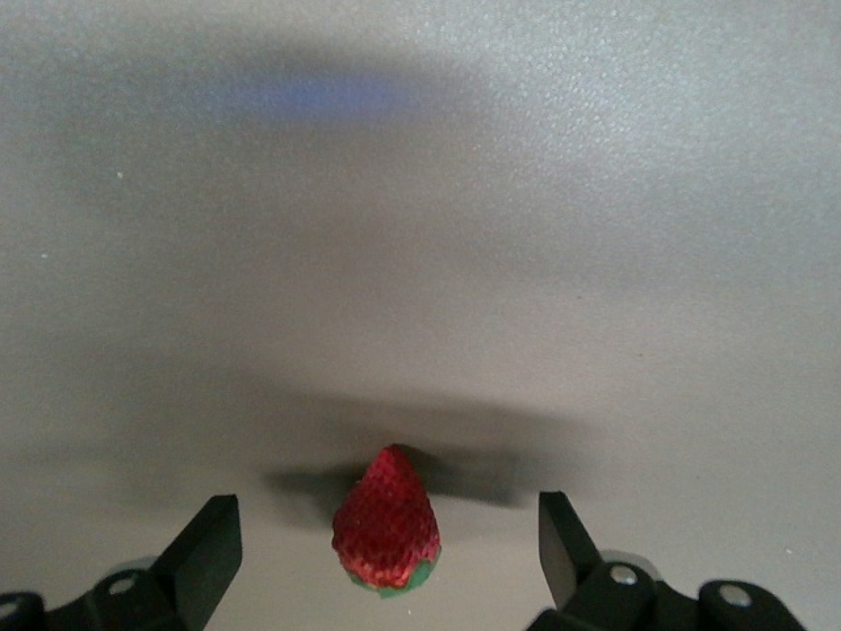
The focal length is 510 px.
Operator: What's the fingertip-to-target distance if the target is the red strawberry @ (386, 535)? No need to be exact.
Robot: 3 centimeters
